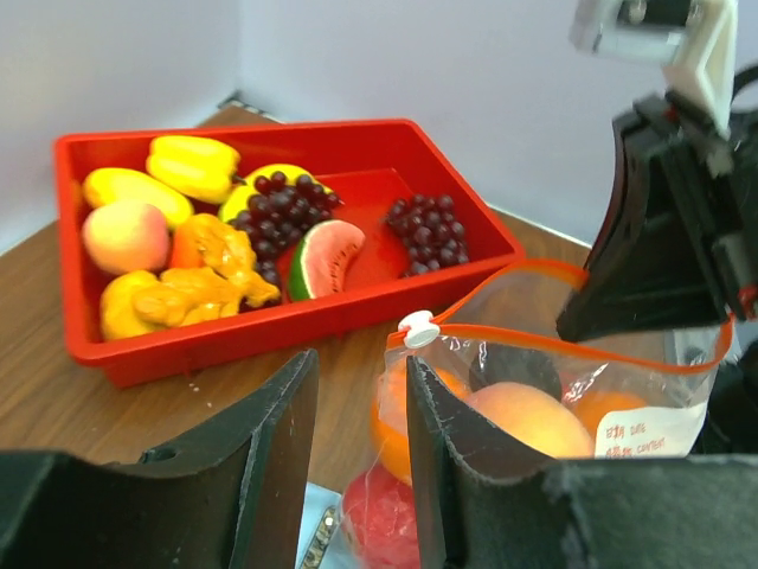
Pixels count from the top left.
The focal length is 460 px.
The watermelon slice at (327,249) and the dark round fruit at (422,236): distance? Report lengths in centimeters. Answer: approx 10.9 centimeters
Work out how far the peach at (124,234) is from the yellow pepper at (193,165). Report lengths in centimeters. Answer: Approximately 11.8 centimeters.
Would you mind estimating how wide the yellow pepper at (193,165) is? Report lengths in centimeters. Answer: It measures about 8.8 centimeters.
